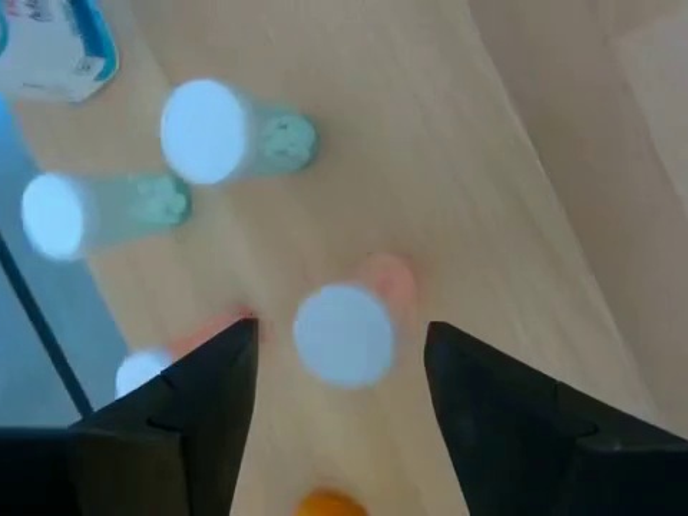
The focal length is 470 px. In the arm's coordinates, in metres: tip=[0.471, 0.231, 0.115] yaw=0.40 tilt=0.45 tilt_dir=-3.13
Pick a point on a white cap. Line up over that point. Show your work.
White cap: at (344, 334)
Going straight down, the gripper lands at: (354, 334)
Gap right in the picture ~ -0.003 m
Gap up in the picture ~ -0.001 m
Picture right, in the arm's axes = (cos(yaw), sin(yaw)) = (cos(0.40), sin(0.40)) = (0.921, 0.389)
Picture up, in the arm's axes = (-sin(yaw), cos(yaw)) = (-0.389, 0.921)
Move = gap right * picture right + gap up * picture up = -0.003 * (0.921, 0.389) + (-0.001) * (-0.389, 0.921) = (-0.002, -0.002) m
Target = tip + move = (0.471, 0.231) + (-0.002, -0.002) = (0.469, 0.229) m
Distance to move = sqrt((-0.002)**2 + (-0.002)**2) = 0.003 m
Lined up already (within 0.02 m)? 0.003 < 0.02, so yes
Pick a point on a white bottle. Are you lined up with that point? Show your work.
White bottle: at (29, 49)
Going straight down, the gripper lands at: (354, 334)
Gap right in the picture ~ -0.121 m
Gap up in the picture ~ 0.083 m
Picture right, in the arm's axes = (cos(yaw), sin(yaw)) = (cos(0.40), sin(0.40)) = (0.921, 0.389)
Picture up, in the arm's axes = (-sin(yaw), cos(yaw)) = (-0.389, 0.921)
Move = gap right * picture right + gap up * picture up = -0.121 * (0.921, 0.389) + 0.083 * (-0.389, 0.921) = (-0.144, 0.029) m
Target = tip + move = (0.471, 0.231) + (-0.144, 0.029) = (0.327, 0.260) m
Distance to move = sqrt((-0.144)**2 + 0.029**2) = 0.147 m
Lined up (within 0.02 m)? 0.147 >= 0.02, so no
